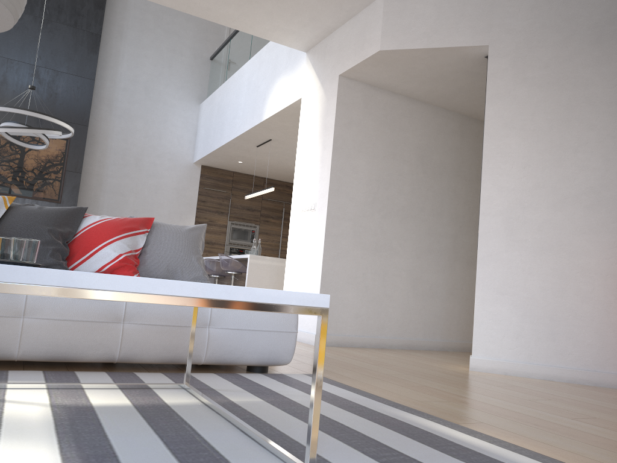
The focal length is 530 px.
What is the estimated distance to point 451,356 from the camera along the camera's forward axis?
4.87 m

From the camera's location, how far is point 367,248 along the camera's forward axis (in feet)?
16.6

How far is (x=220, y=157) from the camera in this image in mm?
8640

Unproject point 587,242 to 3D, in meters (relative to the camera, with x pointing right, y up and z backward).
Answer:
(1.98, -0.07, -3.79)

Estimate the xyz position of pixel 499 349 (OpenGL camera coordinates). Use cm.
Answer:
(138, -85, -386)

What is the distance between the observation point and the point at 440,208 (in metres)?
5.51

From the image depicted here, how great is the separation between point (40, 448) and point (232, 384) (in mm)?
1155

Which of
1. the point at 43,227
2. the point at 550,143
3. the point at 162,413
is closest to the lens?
the point at 162,413

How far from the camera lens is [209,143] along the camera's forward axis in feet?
27.8

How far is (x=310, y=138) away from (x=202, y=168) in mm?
4355

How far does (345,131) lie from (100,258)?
273 cm

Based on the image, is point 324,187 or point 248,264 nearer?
point 324,187

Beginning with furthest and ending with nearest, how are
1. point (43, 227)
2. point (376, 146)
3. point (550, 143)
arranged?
point (376, 146)
point (550, 143)
point (43, 227)

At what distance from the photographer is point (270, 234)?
9.83 metres

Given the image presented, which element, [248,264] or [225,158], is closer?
[248,264]

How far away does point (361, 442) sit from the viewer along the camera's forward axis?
1618 millimetres

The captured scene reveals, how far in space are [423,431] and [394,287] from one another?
133 inches

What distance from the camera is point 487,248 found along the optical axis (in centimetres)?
398

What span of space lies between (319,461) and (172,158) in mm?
8221

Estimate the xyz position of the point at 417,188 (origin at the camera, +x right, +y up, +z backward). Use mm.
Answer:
(1094, 427, -5377)

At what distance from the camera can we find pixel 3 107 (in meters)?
5.59

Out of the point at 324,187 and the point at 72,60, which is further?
the point at 72,60

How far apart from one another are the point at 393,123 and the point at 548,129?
1.64m
